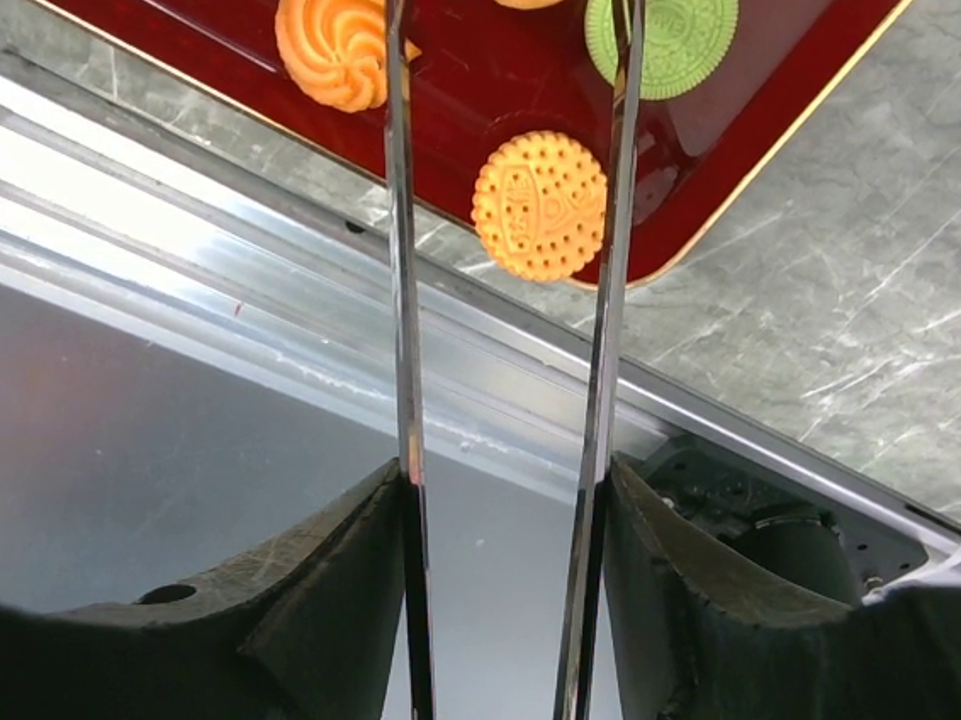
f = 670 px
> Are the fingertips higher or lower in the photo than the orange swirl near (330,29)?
In the photo, the fingertips appear lower than the orange swirl near (330,29).
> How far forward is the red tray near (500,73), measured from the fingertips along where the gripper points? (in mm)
It's 131 millimetres.
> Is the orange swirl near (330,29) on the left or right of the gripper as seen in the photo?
Left for the orange swirl near (330,29).
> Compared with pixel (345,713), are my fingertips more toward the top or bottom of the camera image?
The fingertips are closer to the top edge than pixel (345,713).
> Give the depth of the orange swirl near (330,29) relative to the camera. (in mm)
Estimated at 191 millimetres.
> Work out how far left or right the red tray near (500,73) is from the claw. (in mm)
My estimate is 5 millimetres left.
